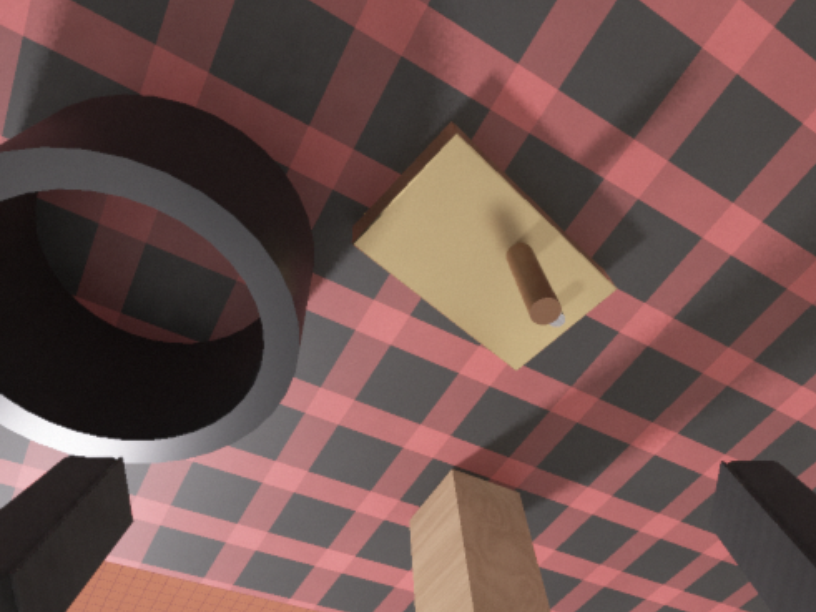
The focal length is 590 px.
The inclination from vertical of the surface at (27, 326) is 0 deg.
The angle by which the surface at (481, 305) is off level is 0 deg.
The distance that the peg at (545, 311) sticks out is 3.3 cm.
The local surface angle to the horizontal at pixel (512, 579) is 90 deg.
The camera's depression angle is 58 deg.
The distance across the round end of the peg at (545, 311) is 0.9 cm.
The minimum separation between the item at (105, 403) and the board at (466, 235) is 1.3 cm.
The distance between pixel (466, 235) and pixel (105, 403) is 12.0 cm.
